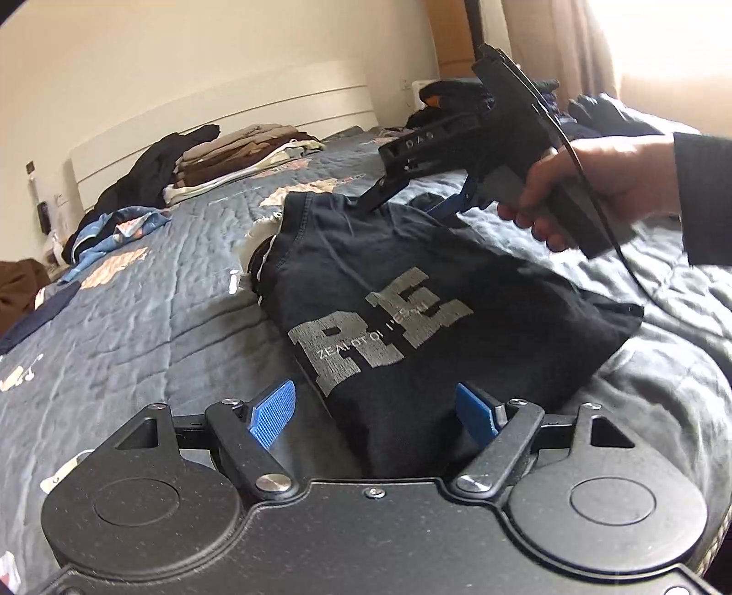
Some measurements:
From the camera's point of view, which is nearer: point (547,41) or the grey quilted bedspread located at (151,293)? Answer: Closer: the grey quilted bedspread located at (151,293)
farther from camera: point (333,48) or point (546,183)? Answer: It's point (333,48).
How much distance separates the camera from point (395,484) in mm? Answer: It's 64 millimetres away.
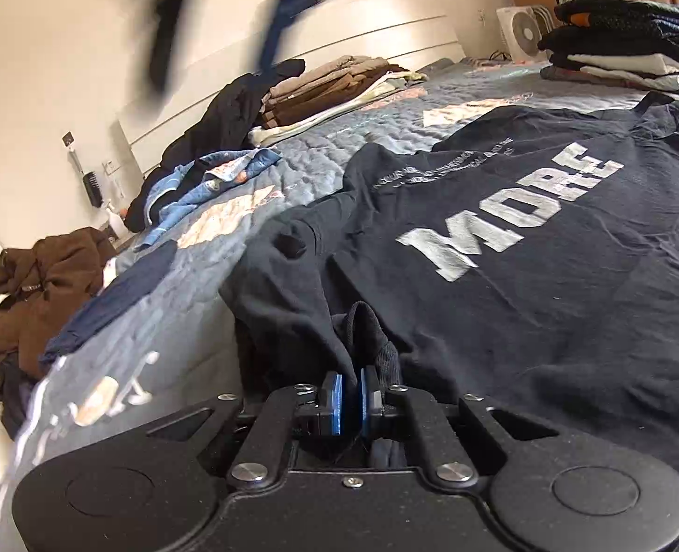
From the camera's point of view, which is nearer: the black T-shirt located at (554,269) or point (332,11)? Answer: Closer: the black T-shirt located at (554,269)
farther from camera: point (169,153) or point (516,448)? Answer: It's point (169,153).
How much distance separates the camera from point (483,41) in mm? Answer: It's 1551 millimetres away.
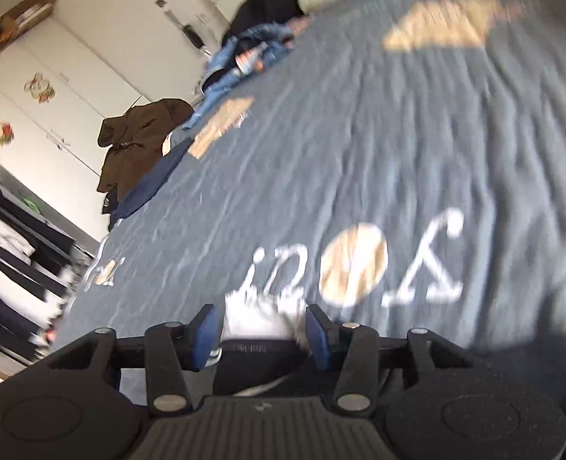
From the camera's point of view, which is nearer: the brown jacket located at (138,134) or point (50,248)? Answer: Closer: the brown jacket located at (138,134)
farther from camera: point (71,139) or point (2,227)? Answer: It's point (71,139).
How much distance separates the camera from point (319,452) in mm? Answer: It's 46 millimetres away.
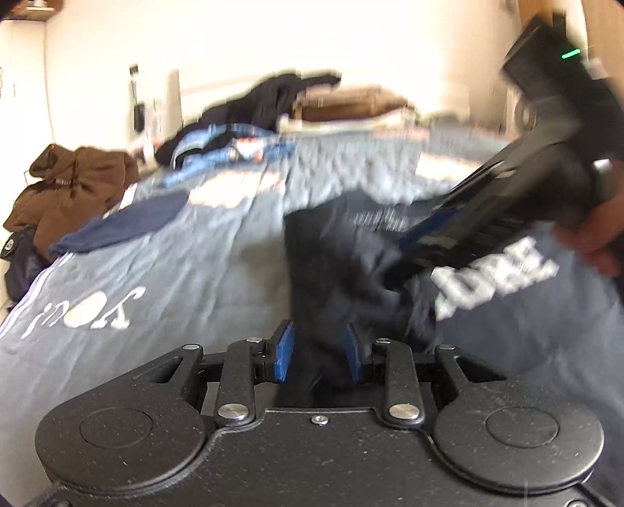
From the camera's point of view, which is nearer: the flat navy garment located at (125,222) or point (236,288)? Answer: Closer: point (236,288)
farther from camera: point (486,53) or point (124,401)? Answer: It's point (486,53).
How much distance separates the camera from point (155,229) in mm? Answer: It's 443 millimetres away.
